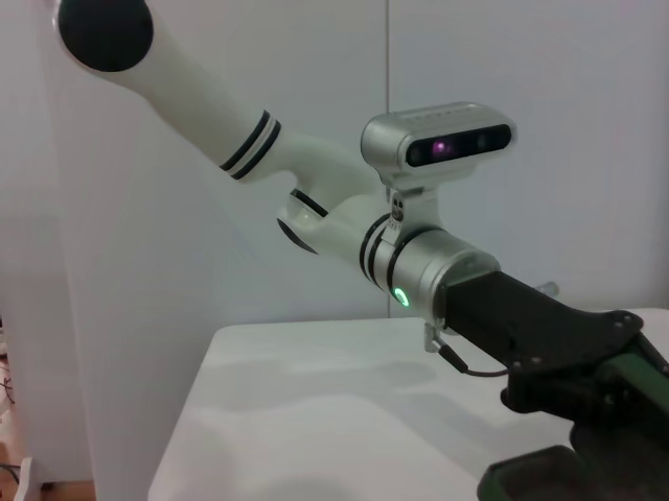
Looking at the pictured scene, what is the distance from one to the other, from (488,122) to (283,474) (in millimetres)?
281

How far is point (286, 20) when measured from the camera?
27.25 inches

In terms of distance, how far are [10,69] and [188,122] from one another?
1013 mm

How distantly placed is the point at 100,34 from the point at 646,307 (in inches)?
28.45

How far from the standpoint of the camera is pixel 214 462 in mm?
470

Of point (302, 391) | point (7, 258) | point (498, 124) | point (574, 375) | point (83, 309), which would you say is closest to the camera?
point (574, 375)

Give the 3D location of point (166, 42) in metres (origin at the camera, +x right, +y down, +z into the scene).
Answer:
(-0.116, -0.140, 0.425)

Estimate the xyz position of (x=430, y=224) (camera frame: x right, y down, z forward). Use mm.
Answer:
(63, -19, 449)

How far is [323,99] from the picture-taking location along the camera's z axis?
71.9 centimetres

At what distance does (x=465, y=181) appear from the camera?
0.764 meters

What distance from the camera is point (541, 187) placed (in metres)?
0.777

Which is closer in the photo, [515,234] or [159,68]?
[159,68]

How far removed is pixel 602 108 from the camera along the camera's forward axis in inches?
29.88

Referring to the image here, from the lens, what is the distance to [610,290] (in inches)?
32.31

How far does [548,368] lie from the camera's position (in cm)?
32.3

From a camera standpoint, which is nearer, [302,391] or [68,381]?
[302,391]

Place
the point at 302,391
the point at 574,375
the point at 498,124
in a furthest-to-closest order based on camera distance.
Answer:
the point at 302,391, the point at 498,124, the point at 574,375

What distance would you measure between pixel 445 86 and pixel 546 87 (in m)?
0.120

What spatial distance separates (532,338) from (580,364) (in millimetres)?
32

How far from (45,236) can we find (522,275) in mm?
1025

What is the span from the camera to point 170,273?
757 mm

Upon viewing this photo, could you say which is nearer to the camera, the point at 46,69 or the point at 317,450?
the point at 317,450

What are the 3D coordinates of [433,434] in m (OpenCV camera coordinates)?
(0.074, 0.148, 0.513)
